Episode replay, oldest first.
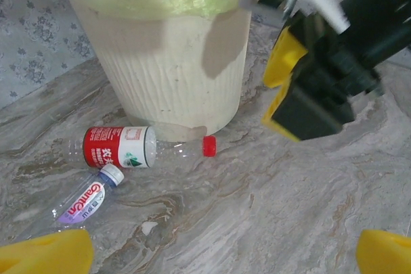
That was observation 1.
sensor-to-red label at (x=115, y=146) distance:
37.8 cm
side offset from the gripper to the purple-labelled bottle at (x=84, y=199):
left by 17.4 cm
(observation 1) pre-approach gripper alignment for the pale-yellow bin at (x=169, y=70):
left by 6.8 cm, up by 1.3 cm
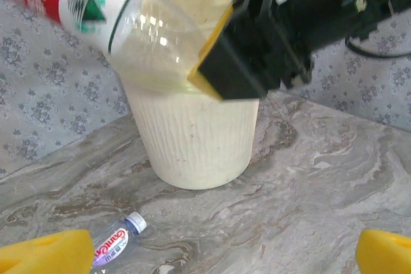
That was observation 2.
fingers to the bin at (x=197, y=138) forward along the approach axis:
30.5 cm
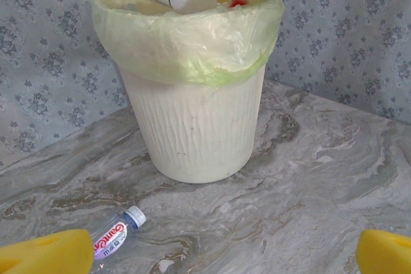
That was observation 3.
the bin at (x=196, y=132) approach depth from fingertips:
30.1 cm
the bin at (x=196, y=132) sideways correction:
left by 4.0 cm
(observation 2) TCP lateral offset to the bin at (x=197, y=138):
left by 4.0 cm
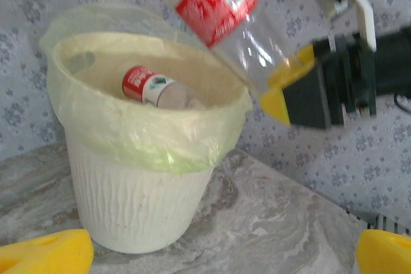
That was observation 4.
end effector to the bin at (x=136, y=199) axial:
21.8 cm
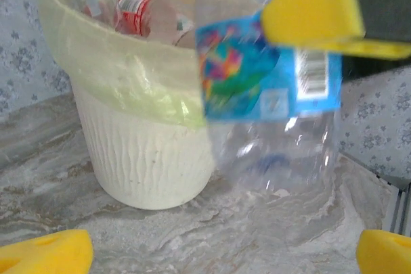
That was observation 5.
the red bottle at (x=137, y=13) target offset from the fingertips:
left by 9.6 cm, up by 7.8 cm, forward by 26.0 cm
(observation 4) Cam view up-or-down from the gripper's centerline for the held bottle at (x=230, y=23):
up
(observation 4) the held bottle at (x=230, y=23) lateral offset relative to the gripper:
right by 0.6 cm
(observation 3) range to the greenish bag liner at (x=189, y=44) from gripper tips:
25.4 cm
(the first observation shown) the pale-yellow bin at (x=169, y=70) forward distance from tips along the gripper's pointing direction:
27.1 cm
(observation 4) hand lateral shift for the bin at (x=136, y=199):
left by 11.5 cm
